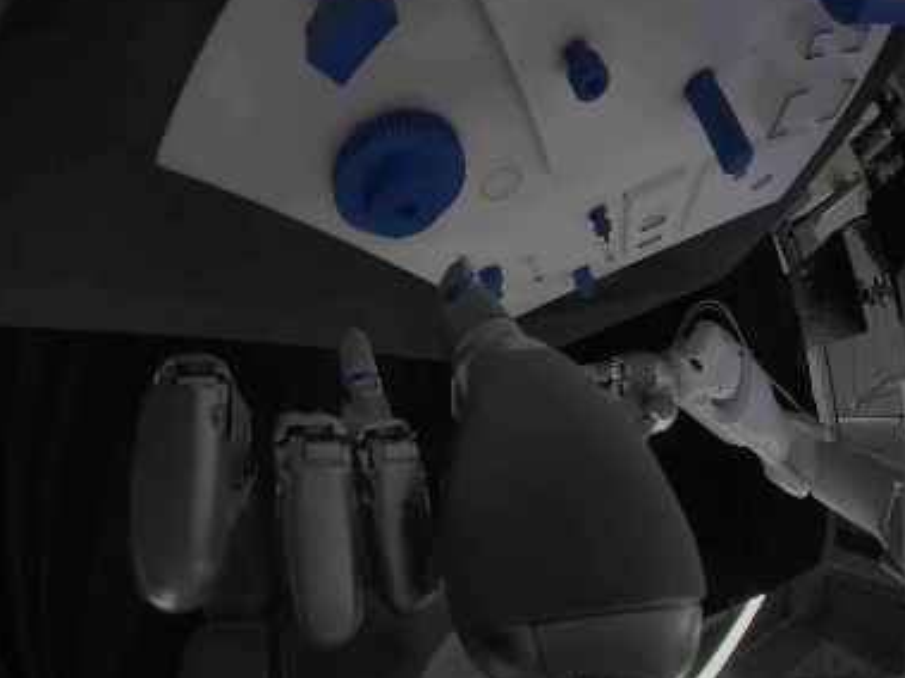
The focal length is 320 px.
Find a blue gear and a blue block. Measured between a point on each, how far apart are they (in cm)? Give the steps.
Blue gear: at (397, 170), depth ≈ 11.6 cm
Blue block: at (345, 32), depth ≈ 5.7 cm
Gap in the image plane ≈ 0.5 cm
Depth gap = 11.6 - 5.7 = 5.9 cm
Straight-line distance = √(gap in the image plane² + depth gap²) = √(0.5² + 5.9²) = 5.9 cm
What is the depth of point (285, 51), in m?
0.07
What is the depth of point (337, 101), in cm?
9.8
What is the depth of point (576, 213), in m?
0.21
